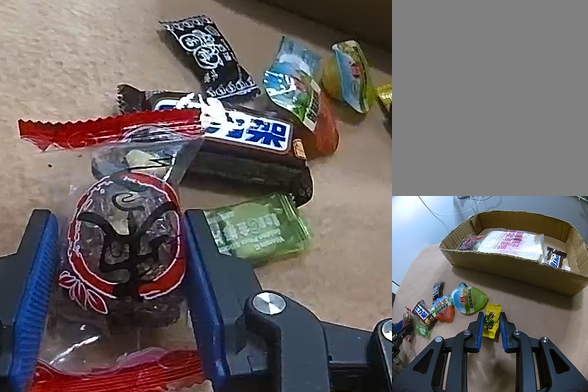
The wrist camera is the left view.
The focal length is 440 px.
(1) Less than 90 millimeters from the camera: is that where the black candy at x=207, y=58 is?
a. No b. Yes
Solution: a
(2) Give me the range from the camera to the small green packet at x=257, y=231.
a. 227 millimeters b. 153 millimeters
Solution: b
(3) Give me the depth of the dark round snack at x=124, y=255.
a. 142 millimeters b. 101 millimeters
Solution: b
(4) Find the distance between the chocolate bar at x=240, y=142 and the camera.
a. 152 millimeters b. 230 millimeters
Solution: a
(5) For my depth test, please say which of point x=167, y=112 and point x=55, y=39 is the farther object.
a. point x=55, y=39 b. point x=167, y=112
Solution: a
